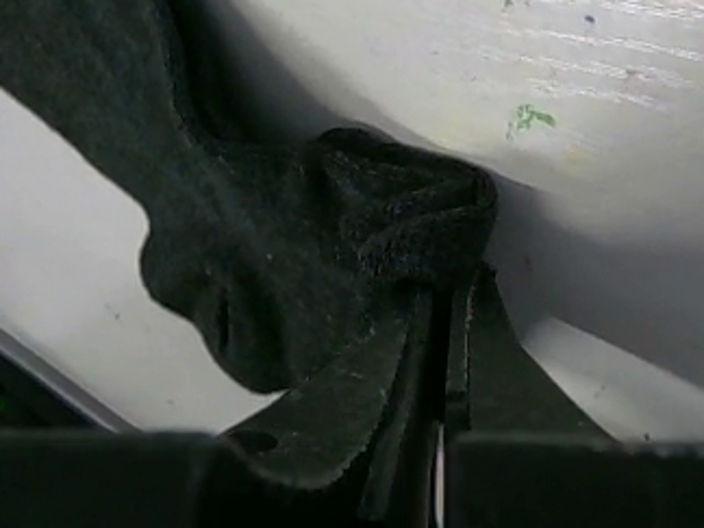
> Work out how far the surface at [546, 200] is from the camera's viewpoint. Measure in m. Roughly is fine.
0.13
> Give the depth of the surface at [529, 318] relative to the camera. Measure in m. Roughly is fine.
0.15
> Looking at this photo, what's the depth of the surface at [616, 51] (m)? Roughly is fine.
0.11
